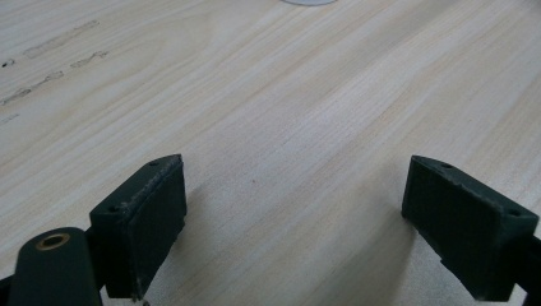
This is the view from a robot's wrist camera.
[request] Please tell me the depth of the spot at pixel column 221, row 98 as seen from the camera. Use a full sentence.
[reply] Relative to the camera, the spot at pixel column 221, row 98 sits at a depth of 131 mm.
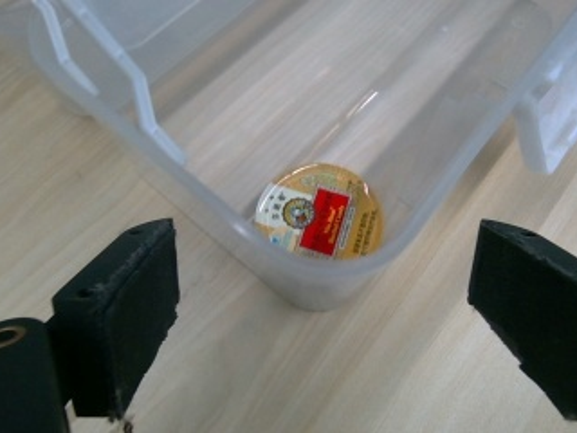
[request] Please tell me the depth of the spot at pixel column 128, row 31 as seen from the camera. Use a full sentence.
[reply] Relative to the camera, the spot at pixel column 128, row 31 sits at a depth of 305 mm.
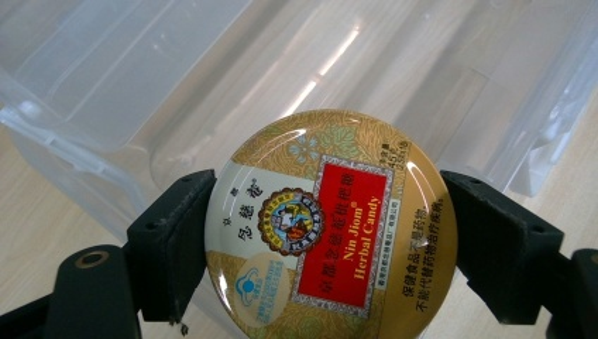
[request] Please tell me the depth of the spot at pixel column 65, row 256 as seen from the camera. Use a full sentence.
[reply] Relative to the camera, the spot at pixel column 65, row 256 sits at a depth of 212 mm.
